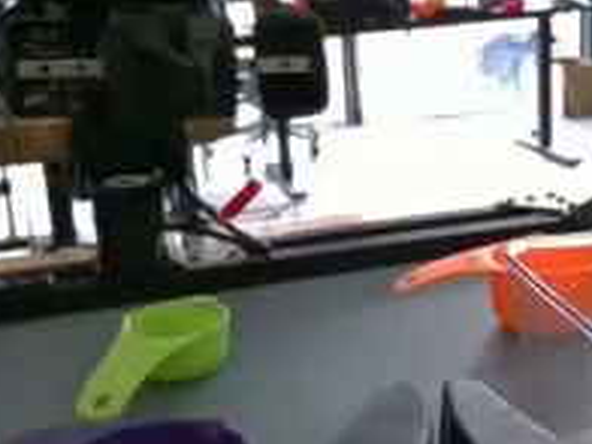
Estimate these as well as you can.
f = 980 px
the surface at 527,158 depth (centimetres) ... 376.0
which farther the surface at 10,25 or the surface at 511,231 ... surface at 511,231
farther object (the surface at 255,246 | the surface at 499,119) ... surface at 499,119
depth reading for the surface at 382,191 (centimetres) ... 339.1
Euclidean distance the surface at 511,231 to the surface at 10,25 (centimetres) ... 42.1
the surface at 499,119 to the surface at 333,264 dist (centimetres) ... 367.9
depth to the surface at 333,264 (centimetres) ... 77.0
